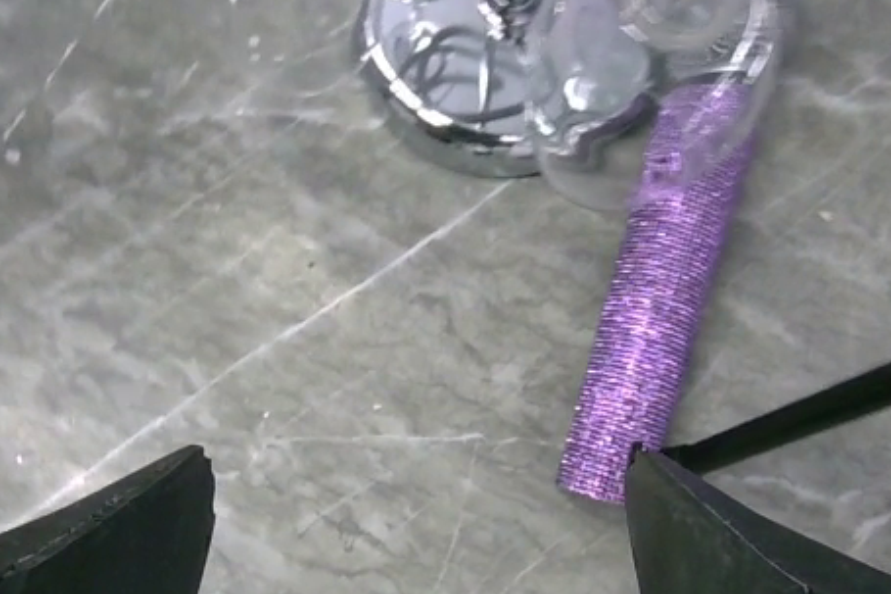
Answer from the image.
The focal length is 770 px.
In the photo, the purple glittery tube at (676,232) is found to the right of the gripper.
The fingertips would draw level with the purple glittery tube after a forward move of 15.7 cm.
